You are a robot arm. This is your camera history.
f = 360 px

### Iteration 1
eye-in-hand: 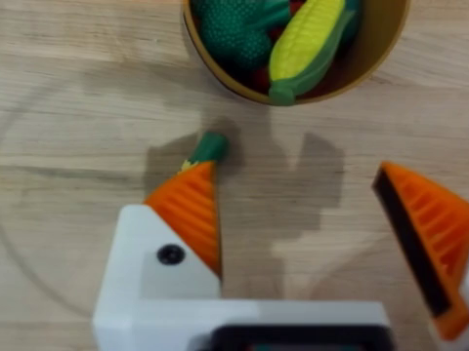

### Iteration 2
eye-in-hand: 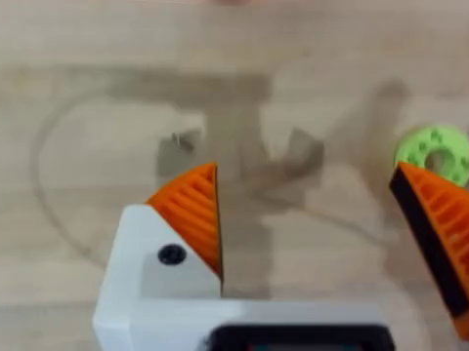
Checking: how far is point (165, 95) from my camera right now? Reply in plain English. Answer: It's about 38.5 centimeters away.
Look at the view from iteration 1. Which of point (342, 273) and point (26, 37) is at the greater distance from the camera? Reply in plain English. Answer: Point (342, 273), by depth.
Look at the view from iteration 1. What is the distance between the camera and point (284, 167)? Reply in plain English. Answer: 30.1 centimeters, roughly.
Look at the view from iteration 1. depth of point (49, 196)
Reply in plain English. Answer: Point (49, 196) sits about 27.4 centimeters away.
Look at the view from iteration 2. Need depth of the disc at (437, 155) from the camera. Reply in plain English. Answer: About 42.3 centimeters.
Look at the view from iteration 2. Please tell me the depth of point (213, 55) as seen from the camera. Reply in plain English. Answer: 38.9 centimeters from the camera.
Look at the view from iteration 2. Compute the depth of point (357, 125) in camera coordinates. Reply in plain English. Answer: About 42.7 centimeters from the camera.
